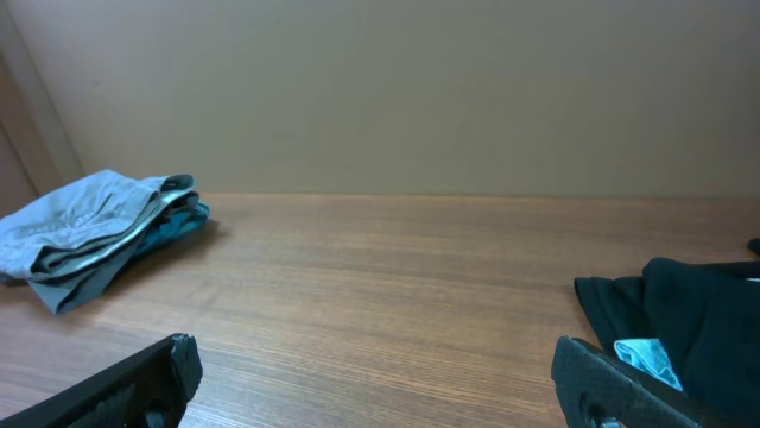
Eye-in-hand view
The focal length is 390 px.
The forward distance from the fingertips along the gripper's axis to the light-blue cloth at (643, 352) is 14.2 centimeters.
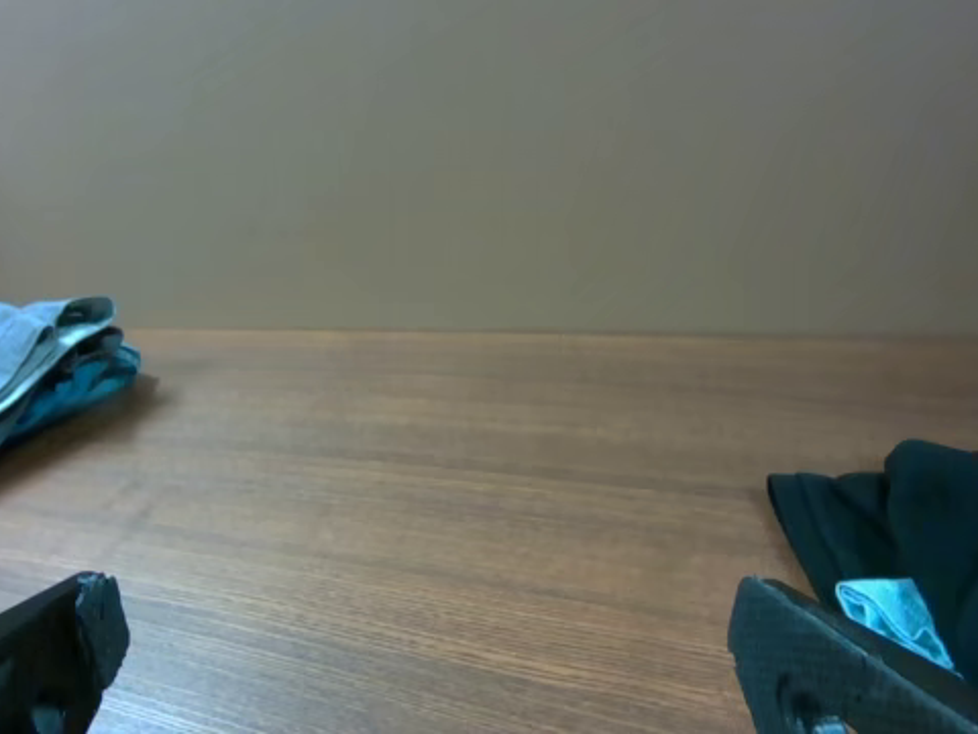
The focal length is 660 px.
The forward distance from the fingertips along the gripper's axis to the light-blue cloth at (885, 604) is 14.1 centimeters.
